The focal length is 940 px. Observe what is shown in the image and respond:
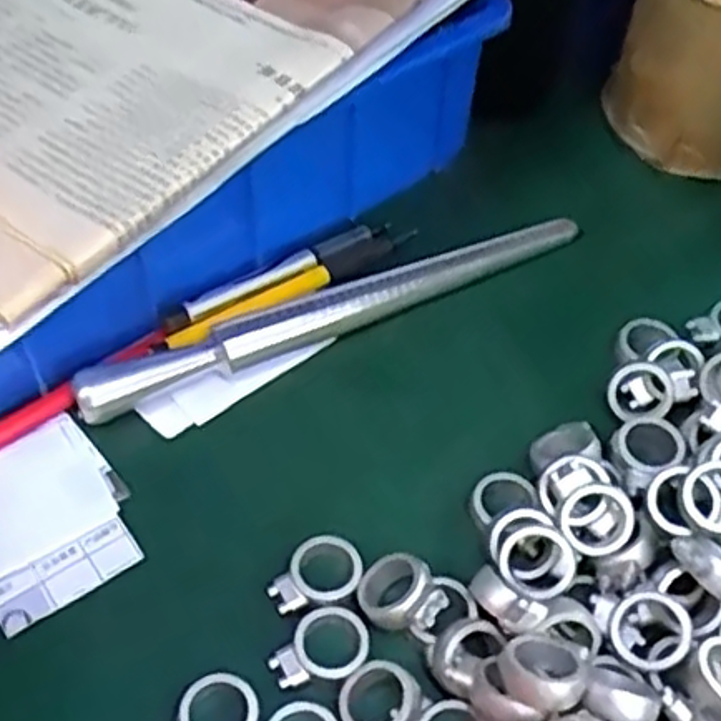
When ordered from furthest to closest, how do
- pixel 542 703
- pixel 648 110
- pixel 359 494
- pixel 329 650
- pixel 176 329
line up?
pixel 648 110
pixel 176 329
pixel 359 494
pixel 329 650
pixel 542 703

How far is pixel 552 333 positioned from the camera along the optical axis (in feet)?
1.361

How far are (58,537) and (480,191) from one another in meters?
0.258

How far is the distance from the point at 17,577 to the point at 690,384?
0.270 m

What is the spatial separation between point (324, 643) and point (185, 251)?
16.6 cm

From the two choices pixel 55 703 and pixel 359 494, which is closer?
pixel 55 703

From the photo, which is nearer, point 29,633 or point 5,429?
point 29,633

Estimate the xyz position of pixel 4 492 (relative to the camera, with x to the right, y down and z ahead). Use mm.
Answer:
(-138, 51, 361)

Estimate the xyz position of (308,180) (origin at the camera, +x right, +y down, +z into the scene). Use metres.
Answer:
(-0.022, -0.077, 0.406)

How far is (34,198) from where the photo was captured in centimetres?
35.1

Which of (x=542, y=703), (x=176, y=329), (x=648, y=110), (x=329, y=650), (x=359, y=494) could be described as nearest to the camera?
(x=542, y=703)

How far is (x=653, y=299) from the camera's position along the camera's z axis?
428mm

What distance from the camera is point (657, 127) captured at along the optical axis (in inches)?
18.75

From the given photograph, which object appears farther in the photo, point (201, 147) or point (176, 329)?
point (176, 329)

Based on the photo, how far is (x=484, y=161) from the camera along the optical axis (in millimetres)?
494

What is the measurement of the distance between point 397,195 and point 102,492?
211mm

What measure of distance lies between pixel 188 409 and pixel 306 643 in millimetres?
118

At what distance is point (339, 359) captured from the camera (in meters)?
0.410

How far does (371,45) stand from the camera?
0.366 metres

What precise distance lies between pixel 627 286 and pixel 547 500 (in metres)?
0.131

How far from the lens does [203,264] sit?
0.404 m

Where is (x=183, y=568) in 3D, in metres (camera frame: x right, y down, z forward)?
(-0.066, 0.077, 0.345)

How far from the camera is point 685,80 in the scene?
45.4 cm
